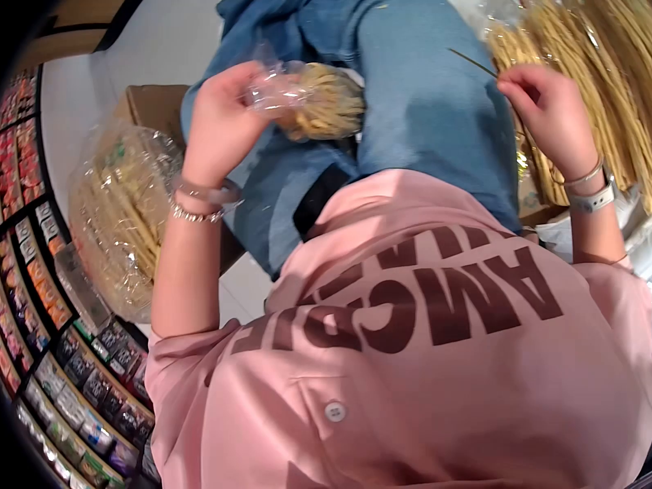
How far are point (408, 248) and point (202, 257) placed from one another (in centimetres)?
17.2

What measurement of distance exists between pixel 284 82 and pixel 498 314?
0.687 ft

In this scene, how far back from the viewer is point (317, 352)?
0.132 meters

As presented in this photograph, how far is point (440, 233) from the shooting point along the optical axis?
177 mm

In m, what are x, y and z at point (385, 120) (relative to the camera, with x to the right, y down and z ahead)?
(0.067, -0.145, 0.263)

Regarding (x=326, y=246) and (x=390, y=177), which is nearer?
(x=326, y=246)

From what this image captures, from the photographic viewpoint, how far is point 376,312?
137mm

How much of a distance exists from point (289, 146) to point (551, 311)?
34.3cm

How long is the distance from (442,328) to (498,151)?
221 millimetres

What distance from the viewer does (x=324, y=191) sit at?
32.3 cm

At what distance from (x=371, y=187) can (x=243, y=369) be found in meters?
0.225

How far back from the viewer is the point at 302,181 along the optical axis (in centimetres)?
32.1

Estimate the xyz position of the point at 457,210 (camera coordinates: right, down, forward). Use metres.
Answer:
(0.137, -0.036, 0.236)

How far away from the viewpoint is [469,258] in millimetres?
154

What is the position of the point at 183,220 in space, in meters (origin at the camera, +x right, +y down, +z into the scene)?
(-0.114, -0.018, 0.176)

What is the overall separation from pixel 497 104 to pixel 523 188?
0.857 ft

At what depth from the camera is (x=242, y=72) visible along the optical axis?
0.482ft

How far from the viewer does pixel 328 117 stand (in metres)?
0.220

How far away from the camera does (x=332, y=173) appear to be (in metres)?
0.334
